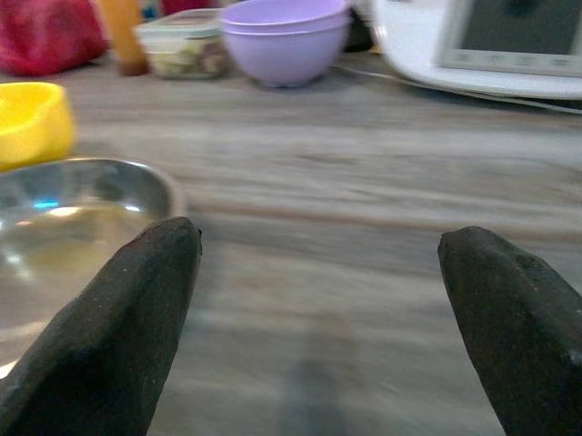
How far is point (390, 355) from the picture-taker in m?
0.142

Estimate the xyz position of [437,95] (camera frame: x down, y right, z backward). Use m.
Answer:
(-0.115, 0.144, -0.360)

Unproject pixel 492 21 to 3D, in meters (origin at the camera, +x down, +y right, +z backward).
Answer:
(-0.166, 0.175, -0.318)

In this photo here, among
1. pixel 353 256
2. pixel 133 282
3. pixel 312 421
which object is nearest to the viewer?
pixel 133 282

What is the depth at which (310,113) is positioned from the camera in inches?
13.61

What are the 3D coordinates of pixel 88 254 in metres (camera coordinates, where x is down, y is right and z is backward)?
(0.023, -0.108, -0.196)

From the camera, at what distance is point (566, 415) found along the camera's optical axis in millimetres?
58

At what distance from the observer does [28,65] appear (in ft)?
1.628

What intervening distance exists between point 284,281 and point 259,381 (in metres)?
0.051

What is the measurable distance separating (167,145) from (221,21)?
0.162 m

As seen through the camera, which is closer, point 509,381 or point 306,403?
point 509,381

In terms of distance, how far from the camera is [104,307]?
6.1 centimetres

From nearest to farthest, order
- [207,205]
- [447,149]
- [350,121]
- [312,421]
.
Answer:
[312,421] < [207,205] < [447,149] < [350,121]

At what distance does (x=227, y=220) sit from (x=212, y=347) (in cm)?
8.5

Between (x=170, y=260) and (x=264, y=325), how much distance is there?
8.6 cm

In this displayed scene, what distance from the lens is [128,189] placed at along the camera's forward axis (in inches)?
8.48

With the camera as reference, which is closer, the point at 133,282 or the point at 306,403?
the point at 133,282

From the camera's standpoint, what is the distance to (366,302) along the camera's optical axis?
164 mm

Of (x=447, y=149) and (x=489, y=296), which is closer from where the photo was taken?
(x=489, y=296)

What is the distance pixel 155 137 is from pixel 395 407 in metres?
0.284

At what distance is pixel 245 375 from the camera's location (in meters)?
0.139

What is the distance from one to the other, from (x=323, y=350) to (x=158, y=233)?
0.089 metres

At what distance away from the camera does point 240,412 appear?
5.04 inches
